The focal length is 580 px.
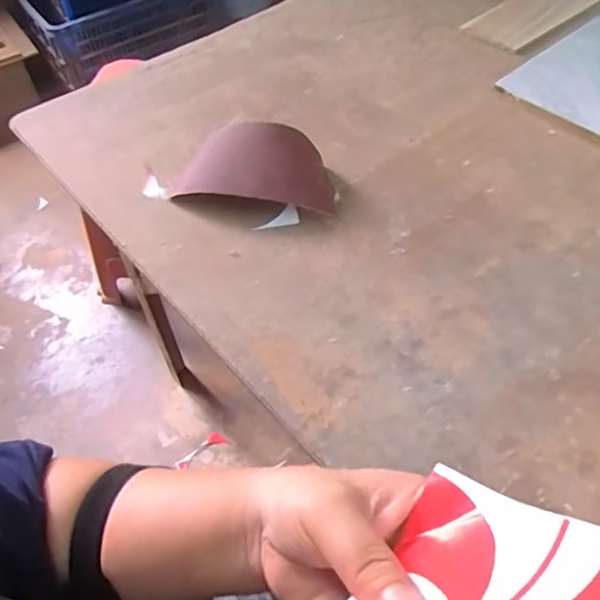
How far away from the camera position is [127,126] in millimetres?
776

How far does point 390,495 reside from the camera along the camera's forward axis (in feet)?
0.780

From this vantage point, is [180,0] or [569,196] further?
[180,0]

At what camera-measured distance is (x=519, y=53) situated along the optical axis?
32.43 inches

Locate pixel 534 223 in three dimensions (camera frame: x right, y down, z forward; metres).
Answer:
(0.251, -0.083, 0.633)

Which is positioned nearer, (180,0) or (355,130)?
(355,130)

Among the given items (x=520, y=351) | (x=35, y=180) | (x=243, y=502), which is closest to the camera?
(x=243, y=502)

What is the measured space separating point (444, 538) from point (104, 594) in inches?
7.63

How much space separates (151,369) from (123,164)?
67.1 centimetres

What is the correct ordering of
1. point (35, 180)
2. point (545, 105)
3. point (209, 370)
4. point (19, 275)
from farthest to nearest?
point (35, 180), point (19, 275), point (209, 370), point (545, 105)

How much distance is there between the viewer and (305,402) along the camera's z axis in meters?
0.505

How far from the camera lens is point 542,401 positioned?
505mm

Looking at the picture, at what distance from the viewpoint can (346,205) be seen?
25.86 inches

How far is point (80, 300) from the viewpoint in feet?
4.751

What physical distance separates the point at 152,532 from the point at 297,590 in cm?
8.2

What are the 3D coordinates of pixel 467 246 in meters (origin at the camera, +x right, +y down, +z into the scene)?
(0.174, -0.056, 0.611)

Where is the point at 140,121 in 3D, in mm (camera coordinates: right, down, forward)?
(-216, -241, 777)

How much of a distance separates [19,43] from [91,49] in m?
0.283

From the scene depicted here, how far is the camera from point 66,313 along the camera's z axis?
4.682ft

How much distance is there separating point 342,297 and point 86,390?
90.4 cm

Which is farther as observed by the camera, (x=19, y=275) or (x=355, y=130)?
(x=19, y=275)

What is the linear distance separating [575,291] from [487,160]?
8.06 inches

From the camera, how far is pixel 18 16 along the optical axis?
1973 millimetres
